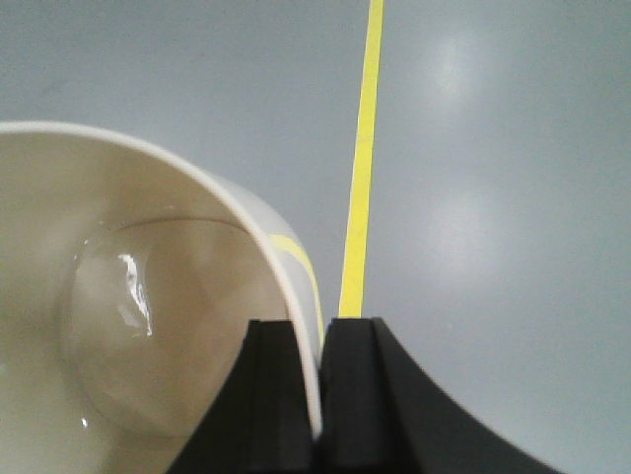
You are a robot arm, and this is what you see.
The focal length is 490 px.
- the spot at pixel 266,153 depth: 1.418 metres.
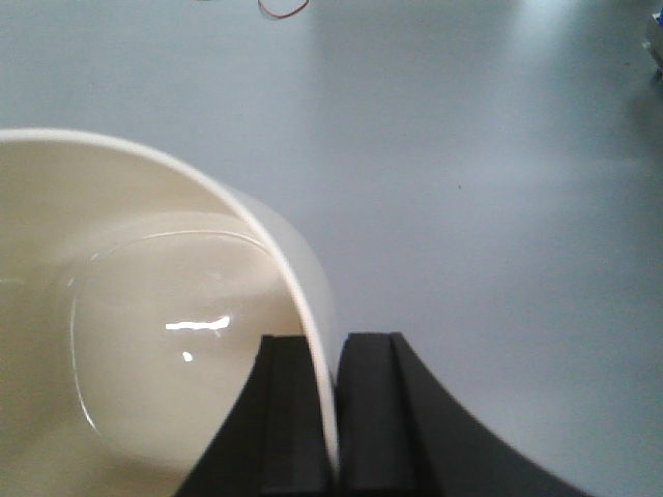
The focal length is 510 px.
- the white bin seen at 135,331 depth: 0.172 metres.
